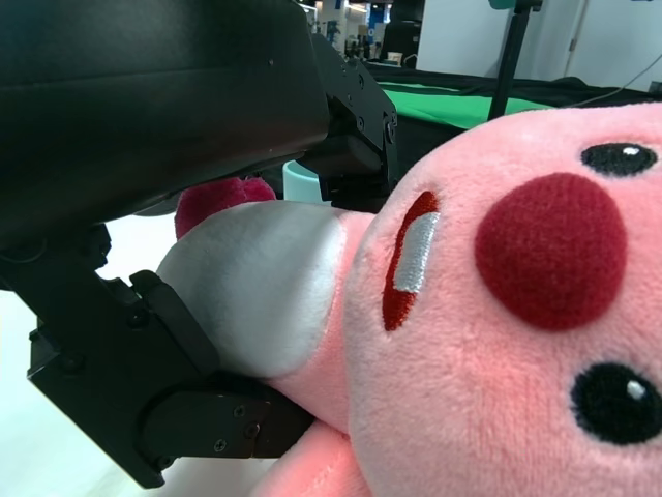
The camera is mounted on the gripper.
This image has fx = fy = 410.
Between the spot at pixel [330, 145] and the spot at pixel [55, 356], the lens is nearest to the spot at pixel [55, 356].
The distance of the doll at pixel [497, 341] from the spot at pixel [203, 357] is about 60 mm.
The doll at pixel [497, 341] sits 58 mm from the camera.
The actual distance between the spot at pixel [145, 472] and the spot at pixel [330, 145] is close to 91 mm.
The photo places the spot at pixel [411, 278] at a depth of 68 mm.
